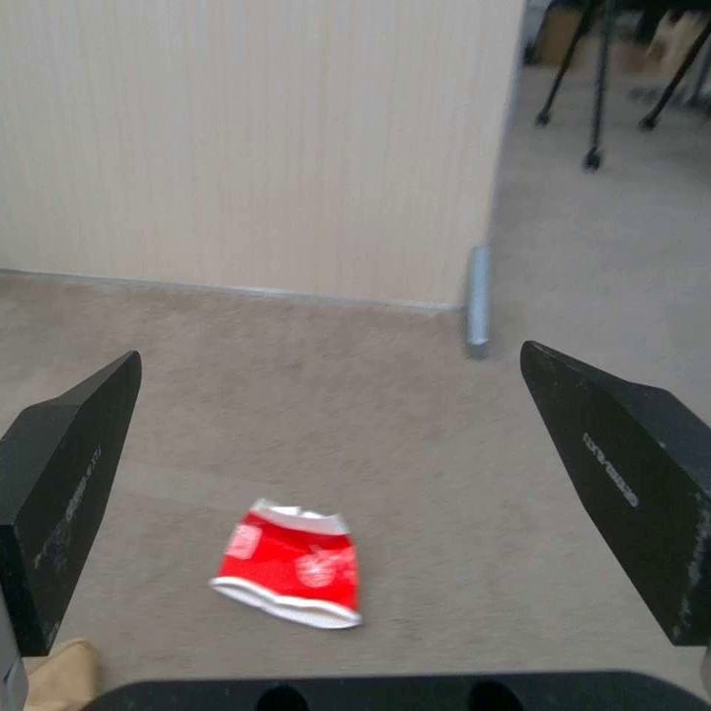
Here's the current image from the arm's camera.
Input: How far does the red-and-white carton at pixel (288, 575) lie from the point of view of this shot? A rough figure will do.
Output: 55 cm.
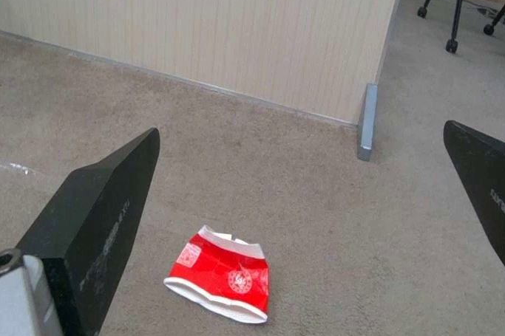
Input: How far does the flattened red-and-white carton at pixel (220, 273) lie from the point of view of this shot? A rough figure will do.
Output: 58 cm.
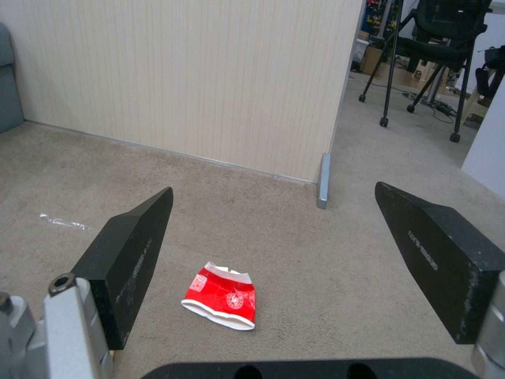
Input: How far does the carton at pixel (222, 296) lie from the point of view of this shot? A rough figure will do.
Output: 58 cm.
